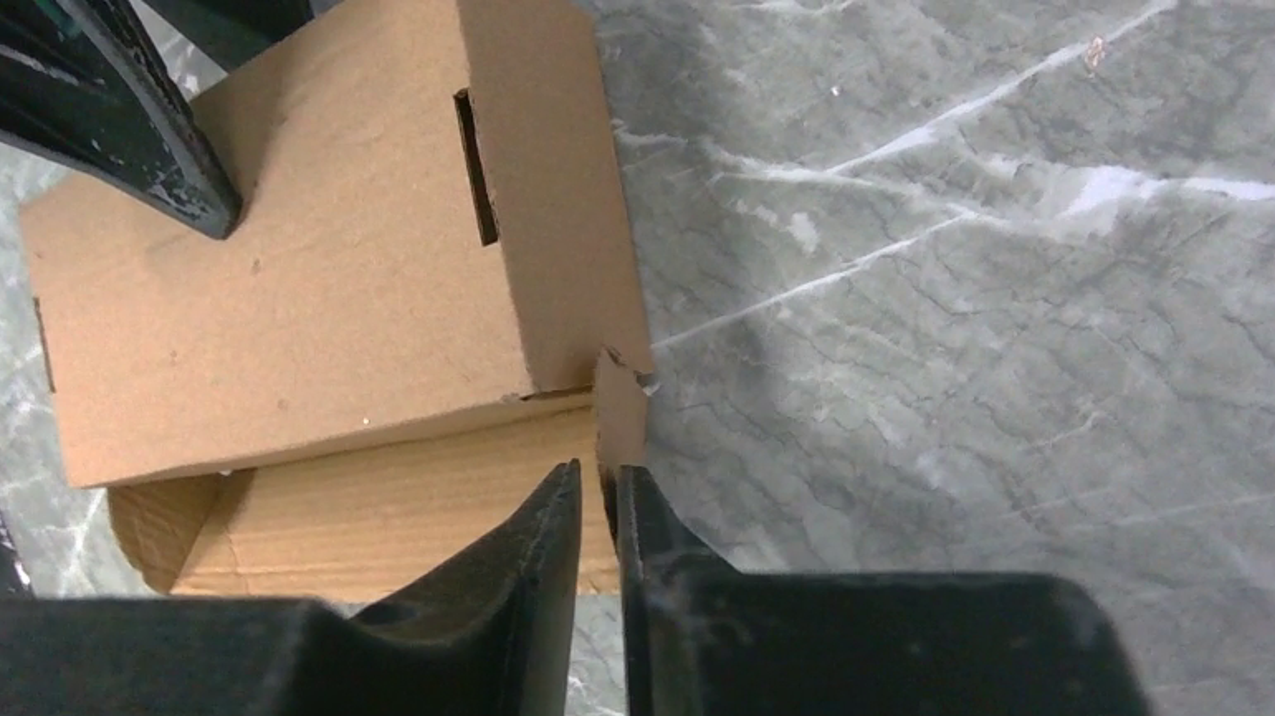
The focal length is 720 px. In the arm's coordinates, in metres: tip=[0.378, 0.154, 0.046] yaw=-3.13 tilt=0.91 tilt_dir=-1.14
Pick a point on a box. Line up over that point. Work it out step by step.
Box: pixel (344, 356)
Where the gripper would land: (671, 459)
Offset right in the image ≈ -0.056 m
Offset up in the image ≈ 0.027 m
Image right, in the arm's axes = (cos(yaw), sin(yaw)) = (cos(-3.13), sin(-3.13)) = (-1.000, -0.012)
Image up, in the arm's axes = (-sin(yaw), cos(yaw)) = (0.012, -1.000)
Move = offset right × image right + offset up × image up = -0.056 × (-1.000, -0.012) + 0.027 × (0.012, -1.000) = (0.056, -0.026) m
Target = tip + move = (0.378, 0.154) + (0.056, -0.026) = (0.434, 0.128) m
Length of the move = √(0.056² + (-0.026)²) = 0.062 m
Lined up to begin with (within 0.02 m)? 0.062 ≥ 0.02, so no
